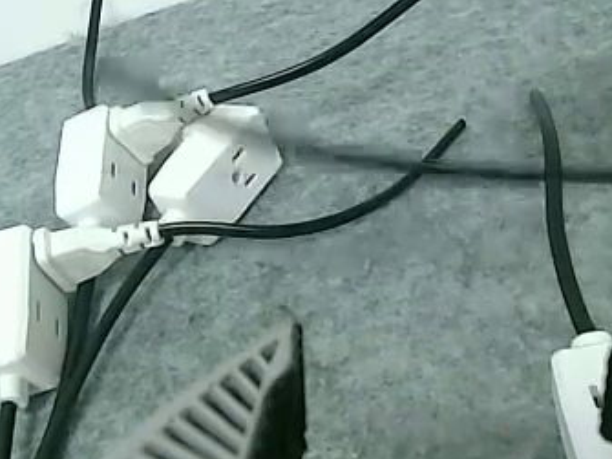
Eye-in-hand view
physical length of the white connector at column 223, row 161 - 5.1 cm
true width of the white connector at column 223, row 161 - 3.4 cm
